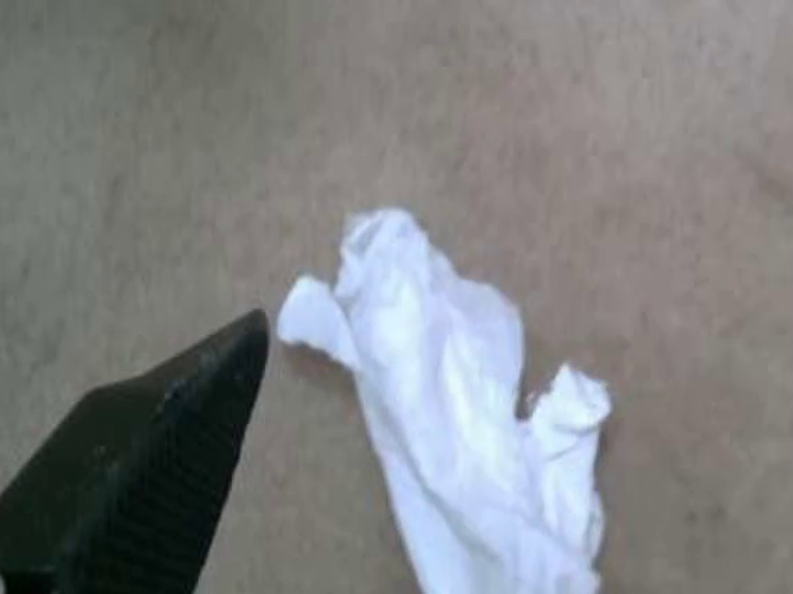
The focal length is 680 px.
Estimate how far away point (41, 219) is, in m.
0.243
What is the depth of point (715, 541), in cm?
23.5
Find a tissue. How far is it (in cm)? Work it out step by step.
Pixel: (472, 467)
Endpoints: (397, 523), (607, 416)
Span in the image = √((607 - 397)² + (523 - 416)²) = 236 px
Physical span ≈ 7.7 cm
Depth = focal length × physical span / span in the image = 680 × 7.7 / 236 = 22.2 cm
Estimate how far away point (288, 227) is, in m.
0.255
